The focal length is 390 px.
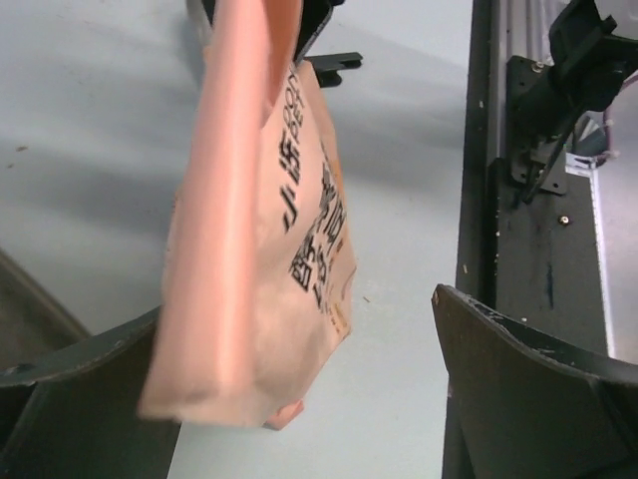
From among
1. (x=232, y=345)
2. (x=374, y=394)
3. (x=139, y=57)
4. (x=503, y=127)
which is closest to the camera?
(x=232, y=345)

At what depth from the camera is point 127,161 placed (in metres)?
0.367

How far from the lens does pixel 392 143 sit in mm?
434

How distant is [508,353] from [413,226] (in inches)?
12.57

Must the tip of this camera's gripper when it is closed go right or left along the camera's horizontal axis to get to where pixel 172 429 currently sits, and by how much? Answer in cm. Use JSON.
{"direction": "left", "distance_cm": 4.4}

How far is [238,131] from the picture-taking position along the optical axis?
0.262ft

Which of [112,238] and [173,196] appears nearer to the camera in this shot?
[112,238]

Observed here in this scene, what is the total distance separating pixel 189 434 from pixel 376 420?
15.0 cm

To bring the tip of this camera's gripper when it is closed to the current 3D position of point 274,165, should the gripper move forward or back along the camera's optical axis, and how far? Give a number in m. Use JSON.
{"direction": "back", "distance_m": 0.040}

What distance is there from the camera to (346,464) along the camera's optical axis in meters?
0.309

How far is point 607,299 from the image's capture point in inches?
16.02

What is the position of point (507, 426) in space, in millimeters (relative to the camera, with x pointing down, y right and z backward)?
(42, 43, -89)

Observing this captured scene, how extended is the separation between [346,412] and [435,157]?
285mm

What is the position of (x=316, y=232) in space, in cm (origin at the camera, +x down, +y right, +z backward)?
(-0.4, -0.2, -15.5)

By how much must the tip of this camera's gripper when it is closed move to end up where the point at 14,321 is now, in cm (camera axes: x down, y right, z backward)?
(2.9, -17.9, -7.7)

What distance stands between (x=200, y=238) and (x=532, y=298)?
0.401 m

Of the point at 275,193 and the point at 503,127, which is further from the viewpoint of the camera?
the point at 503,127

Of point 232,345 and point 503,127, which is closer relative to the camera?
point 232,345

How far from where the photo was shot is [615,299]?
409mm

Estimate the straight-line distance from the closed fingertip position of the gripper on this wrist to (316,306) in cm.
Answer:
1.4

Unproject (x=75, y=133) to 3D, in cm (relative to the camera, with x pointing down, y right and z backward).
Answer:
(-10.4, -23.5, -36.7)

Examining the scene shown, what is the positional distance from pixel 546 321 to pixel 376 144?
25.3 centimetres

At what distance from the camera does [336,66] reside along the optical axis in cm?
44.2

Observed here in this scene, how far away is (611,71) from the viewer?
13.71 inches

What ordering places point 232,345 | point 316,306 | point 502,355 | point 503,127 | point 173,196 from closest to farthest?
1. point 232,345
2. point 502,355
3. point 316,306
4. point 173,196
5. point 503,127

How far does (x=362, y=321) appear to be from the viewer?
353mm

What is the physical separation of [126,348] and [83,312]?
271 millimetres
